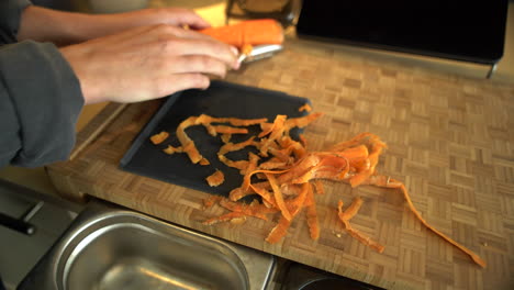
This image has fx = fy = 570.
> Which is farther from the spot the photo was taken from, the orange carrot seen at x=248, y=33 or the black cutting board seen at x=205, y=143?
orange carrot
